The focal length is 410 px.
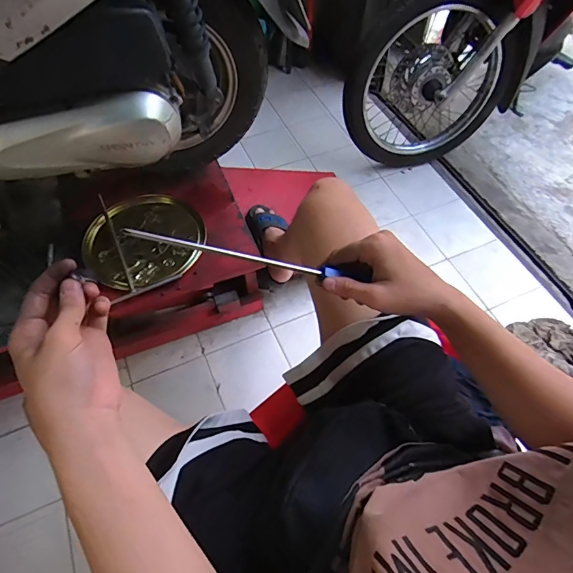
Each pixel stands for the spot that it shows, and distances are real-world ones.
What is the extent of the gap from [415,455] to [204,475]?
23.8 centimetres

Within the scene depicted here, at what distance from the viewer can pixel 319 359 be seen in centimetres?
57.8

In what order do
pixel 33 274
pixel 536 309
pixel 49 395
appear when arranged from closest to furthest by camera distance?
pixel 49 395 < pixel 33 274 < pixel 536 309

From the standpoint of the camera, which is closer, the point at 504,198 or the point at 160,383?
the point at 160,383

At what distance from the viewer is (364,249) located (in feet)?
1.312

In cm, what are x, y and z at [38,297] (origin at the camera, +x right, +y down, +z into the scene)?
(-20.5, 0.9, 33.7)

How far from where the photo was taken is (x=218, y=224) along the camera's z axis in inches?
36.99

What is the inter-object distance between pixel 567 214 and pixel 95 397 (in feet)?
5.331

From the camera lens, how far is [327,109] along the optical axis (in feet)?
5.478

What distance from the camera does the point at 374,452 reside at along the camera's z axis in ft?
1.444

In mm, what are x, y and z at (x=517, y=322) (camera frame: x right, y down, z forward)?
(650, 100, 1147)

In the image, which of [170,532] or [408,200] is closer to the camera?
[170,532]

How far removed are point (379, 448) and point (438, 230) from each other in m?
1.008

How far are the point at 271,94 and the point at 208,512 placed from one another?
1663mm

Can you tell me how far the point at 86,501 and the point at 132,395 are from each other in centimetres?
27.6

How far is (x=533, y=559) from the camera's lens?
0.255 meters

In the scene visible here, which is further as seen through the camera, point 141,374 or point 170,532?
point 141,374

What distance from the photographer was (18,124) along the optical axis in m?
0.644

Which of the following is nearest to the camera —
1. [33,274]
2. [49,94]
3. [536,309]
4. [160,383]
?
[49,94]

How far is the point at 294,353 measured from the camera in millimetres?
1089

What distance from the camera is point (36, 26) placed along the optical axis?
49.9 cm

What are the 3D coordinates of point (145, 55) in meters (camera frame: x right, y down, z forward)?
(-0.215, -0.352, 0.622)

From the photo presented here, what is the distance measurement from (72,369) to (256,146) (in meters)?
1.407
